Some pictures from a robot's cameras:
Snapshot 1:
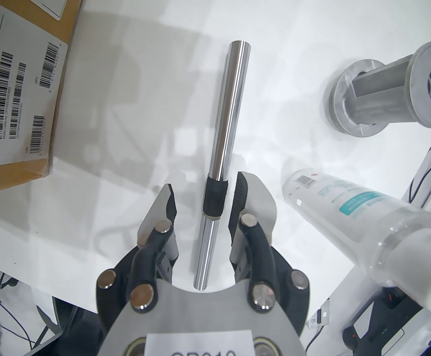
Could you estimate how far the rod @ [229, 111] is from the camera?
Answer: 12.5 centimetres.
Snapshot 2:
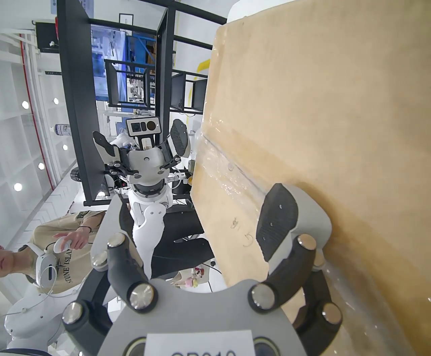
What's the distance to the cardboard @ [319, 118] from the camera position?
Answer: 8.7 centimetres.
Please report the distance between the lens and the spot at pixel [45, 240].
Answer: 78.8 centimetres.
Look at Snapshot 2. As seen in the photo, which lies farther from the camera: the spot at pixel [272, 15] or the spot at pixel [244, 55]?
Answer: The spot at pixel [244, 55].
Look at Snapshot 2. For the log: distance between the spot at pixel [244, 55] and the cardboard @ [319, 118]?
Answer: 9.4 centimetres.
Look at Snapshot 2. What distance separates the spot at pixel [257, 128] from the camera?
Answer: 13.4 centimetres.
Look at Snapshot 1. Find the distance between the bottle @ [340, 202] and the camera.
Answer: 8.9 centimetres.
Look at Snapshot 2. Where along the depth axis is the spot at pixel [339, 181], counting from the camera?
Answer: 8.1 centimetres.
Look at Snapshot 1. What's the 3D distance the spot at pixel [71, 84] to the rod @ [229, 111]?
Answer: 13.7 centimetres.
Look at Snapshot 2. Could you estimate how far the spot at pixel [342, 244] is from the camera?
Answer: 8.2 centimetres.
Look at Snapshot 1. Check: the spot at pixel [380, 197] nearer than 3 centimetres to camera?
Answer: No.
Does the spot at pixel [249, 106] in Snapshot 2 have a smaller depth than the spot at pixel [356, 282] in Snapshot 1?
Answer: Yes.
